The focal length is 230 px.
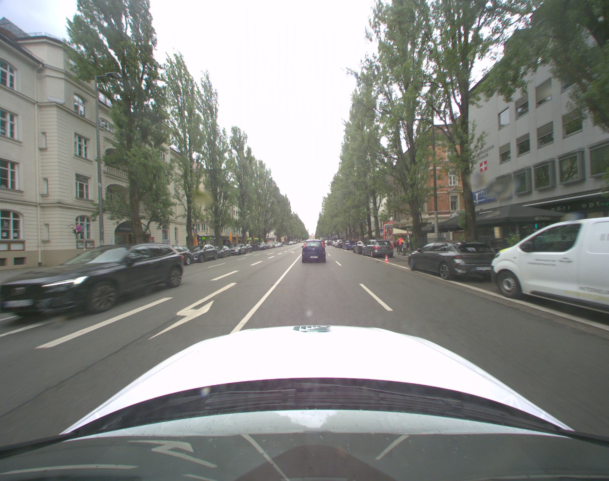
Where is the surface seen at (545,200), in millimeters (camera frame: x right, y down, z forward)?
(16044, -2562, 15462)

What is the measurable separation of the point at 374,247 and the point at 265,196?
180 ft

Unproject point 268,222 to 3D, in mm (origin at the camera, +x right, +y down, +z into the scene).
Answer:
(-13266, -5307, 75070)

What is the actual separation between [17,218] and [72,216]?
394cm

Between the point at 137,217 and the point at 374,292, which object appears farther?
the point at 137,217

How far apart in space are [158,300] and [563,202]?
2338 cm

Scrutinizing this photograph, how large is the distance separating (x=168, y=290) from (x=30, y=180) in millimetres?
22848

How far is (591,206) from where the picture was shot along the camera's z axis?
45.9 ft

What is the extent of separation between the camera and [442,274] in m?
8.56

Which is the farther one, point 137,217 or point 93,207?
point 93,207

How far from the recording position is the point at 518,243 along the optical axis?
5.48m

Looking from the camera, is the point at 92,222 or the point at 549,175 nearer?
the point at 549,175

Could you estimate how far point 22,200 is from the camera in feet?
60.9

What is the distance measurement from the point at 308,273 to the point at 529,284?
7463mm

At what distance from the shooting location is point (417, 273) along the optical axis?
398 inches

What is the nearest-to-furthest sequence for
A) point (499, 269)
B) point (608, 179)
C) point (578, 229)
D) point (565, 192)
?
point (578, 229), point (499, 269), point (608, 179), point (565, 192)

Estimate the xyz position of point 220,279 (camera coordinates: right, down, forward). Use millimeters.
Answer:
(-3789, 1688, 9725)

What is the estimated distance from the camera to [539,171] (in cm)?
1727

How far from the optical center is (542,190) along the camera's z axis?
17.0 meters

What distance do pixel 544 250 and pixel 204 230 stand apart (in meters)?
59.7

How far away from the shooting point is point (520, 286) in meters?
5.35

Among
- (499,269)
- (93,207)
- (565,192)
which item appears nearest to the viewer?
(499,269)

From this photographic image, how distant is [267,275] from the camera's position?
10184 mm
